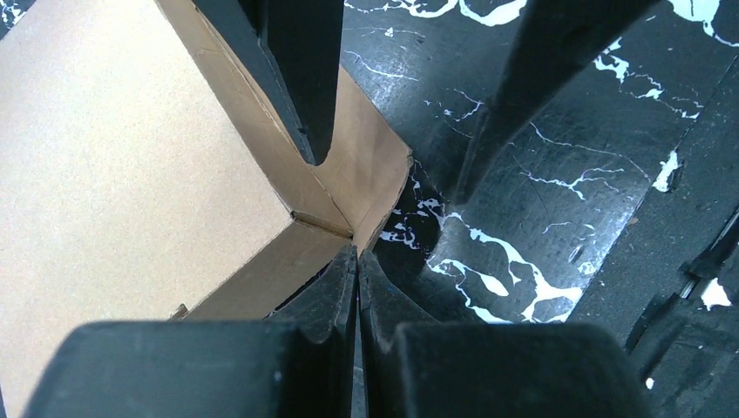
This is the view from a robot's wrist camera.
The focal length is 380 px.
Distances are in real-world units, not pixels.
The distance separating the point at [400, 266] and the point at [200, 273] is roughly 10.0 cm.
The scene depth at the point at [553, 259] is 18.0 cm.
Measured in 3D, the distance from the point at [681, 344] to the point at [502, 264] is 8.0 cm.
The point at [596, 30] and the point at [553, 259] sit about 13.8 cm from each other.
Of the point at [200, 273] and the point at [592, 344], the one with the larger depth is the point at [200, 273].
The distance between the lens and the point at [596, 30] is 6.4 cm.
